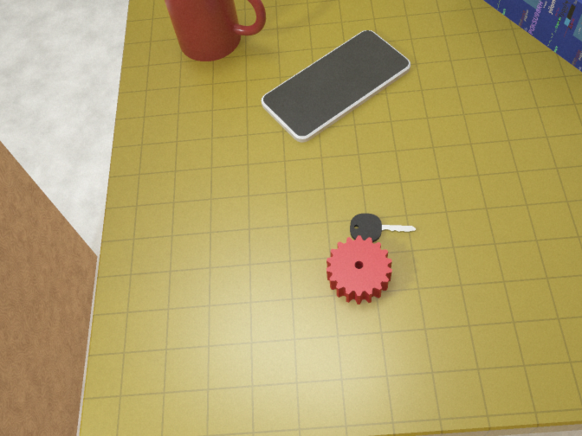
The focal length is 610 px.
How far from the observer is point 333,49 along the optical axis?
0.63 meters

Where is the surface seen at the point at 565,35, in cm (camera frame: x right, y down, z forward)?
(26.1, -17.4, 58.3)

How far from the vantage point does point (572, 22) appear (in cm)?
56.7

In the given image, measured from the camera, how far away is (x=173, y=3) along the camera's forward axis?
1.912 ft

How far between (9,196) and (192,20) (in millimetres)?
538

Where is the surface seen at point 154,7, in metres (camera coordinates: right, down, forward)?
(-0.153, -0.237, 0.690)

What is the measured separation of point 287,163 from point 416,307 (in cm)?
18.0

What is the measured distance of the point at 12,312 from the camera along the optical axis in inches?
37.34

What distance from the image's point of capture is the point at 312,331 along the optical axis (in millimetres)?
489

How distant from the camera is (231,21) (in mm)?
619

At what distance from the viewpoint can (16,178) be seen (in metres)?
1.00

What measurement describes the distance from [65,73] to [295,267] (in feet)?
4.25

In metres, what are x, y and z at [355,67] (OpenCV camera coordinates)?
(0.064, -0.149, 0.609)

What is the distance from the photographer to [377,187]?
0.55m

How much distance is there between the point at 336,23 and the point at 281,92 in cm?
11.4

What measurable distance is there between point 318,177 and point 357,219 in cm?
5.8

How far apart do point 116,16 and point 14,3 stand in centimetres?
31.8

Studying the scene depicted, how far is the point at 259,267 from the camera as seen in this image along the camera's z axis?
1.709 feet
